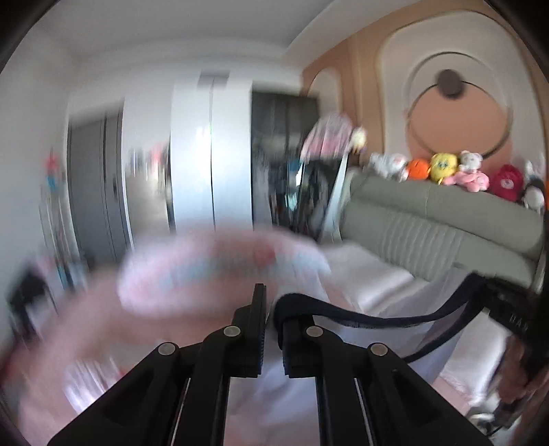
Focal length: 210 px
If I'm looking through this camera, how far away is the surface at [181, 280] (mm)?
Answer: 809 mm.
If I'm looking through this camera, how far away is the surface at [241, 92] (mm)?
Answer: 1725 mm.
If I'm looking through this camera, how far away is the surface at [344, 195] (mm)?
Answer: 1621 mm.
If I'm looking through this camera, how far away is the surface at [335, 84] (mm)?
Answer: 1690 mm.
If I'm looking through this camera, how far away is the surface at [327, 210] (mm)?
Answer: 2492 mm.
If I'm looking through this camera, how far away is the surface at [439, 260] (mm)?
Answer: 833 mm.
